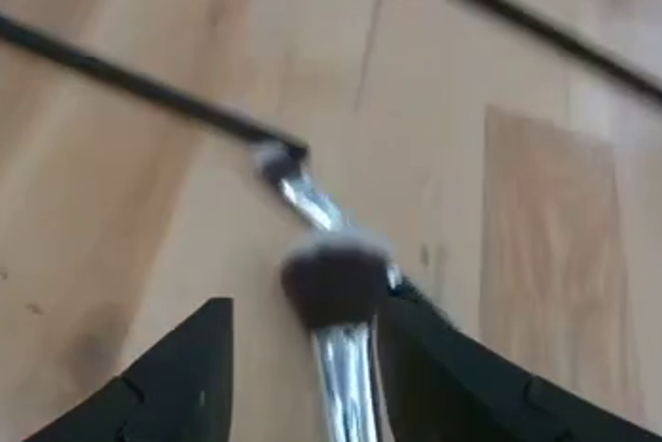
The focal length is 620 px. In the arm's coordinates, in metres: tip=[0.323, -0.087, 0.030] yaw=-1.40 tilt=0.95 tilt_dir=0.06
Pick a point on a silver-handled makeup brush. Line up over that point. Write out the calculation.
Silver-handled makeup brush: at (344, 357)
Where the gripper would land: (268, 411)
Offset right in the picture ≈ 0.018 m
Offset up in the picture ≈ 0.013 m
Picture right, in the arm's axes = (cos(yaw), sin(yaw)) = (cos(-1.40), sin(-1.40)) = (0.170, -0.985)
Picture up, in the arm's axes = (-sin(yaw), cos(yaw)) = (0.985, 0.170)
Move = offset right × picture right + offset up × picture up = 0.018 × (0.170, -0.985) + 0.013 × (0.985, 0.170) = (0.016, -0.016) m
Target = tip + move = (0.323, -0.087) + (0.016, -0.016) = (0.339, -0.103) m
Distance to move = √(0.016² + (-0.016)²) = 0.023 m
Lined up to begin with (within 0.02 m)? 0.023 ≥ 0.02, so no
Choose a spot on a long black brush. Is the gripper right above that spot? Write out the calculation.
Long black brush: at (99, 65)
Where the gripper would land: (268, 411)
Offset right in the picture ≈ -0.054 m
Offset up in the picture ≈ 0.102 m
Picture right, in the arm's axes = (cos(yaw), sin(yaw)) = (cos(-1.40), sin(-1.40)) = (0.170, -0.985)
Picture up, in the arm's axes = (-sin(yaw), cos(yaw)) = (0.985, 0.170)
Move = offset right × picture right + offset up × picture up = -0.054 × (0.170, -0.985) + 0.102 × (0.985, 0.170) = (0.091, 0.071) m
Target = tip + move = (0.323, -0.087) + (0.091, 0.071) = (0.414, -0.016) m
Distance to move = √(0.091² + 0.071²) = 0.115 m
Lined up (within 0.02 m)? 0.115 ≥ 0.02, so no
